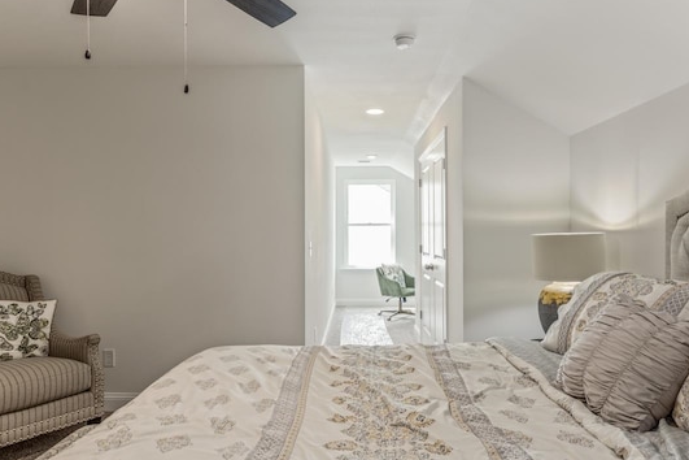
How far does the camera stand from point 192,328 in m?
3.58

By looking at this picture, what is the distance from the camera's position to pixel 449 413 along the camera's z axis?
1.54 meters

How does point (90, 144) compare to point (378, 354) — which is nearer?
point (378, 354)

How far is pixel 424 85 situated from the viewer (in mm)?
4101

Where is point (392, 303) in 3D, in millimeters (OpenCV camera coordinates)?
(798, 1225, 8725)

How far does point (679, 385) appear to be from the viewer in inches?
57.0

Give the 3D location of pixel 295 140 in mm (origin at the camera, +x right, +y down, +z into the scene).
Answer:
(-338, -607, 3587)

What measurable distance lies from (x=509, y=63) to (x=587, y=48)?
1.94 ft

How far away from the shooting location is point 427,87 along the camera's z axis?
4.16 metres

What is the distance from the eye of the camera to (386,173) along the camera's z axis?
353 inches

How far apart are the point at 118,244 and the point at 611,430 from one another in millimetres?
3194

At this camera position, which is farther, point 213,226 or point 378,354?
point 213,226

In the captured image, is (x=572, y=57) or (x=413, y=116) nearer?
(x=572, y=57)

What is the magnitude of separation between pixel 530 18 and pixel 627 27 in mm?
496

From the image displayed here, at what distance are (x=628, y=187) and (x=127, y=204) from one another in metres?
3.14

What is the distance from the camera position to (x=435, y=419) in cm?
149

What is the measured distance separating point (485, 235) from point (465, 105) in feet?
2.99

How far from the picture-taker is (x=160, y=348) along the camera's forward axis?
3.58 meters

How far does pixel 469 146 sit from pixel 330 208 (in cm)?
388

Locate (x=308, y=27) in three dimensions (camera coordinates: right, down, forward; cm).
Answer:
(-20, -113, 295)

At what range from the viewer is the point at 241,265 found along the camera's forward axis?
3575 mm

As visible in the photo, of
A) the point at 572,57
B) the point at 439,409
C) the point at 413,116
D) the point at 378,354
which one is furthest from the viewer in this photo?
the point at 413,116

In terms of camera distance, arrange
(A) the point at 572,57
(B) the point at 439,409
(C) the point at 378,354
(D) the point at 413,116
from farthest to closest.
1. (D) the point at 413,116
2. (A) the point at 572,57
3. (C) the point at 378,354
4. (B) the point at 439,409
